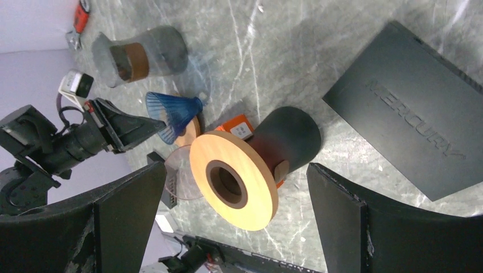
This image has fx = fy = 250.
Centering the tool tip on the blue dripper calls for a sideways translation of 11 centimeters left.
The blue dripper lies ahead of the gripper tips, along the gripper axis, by 21 centimeters.
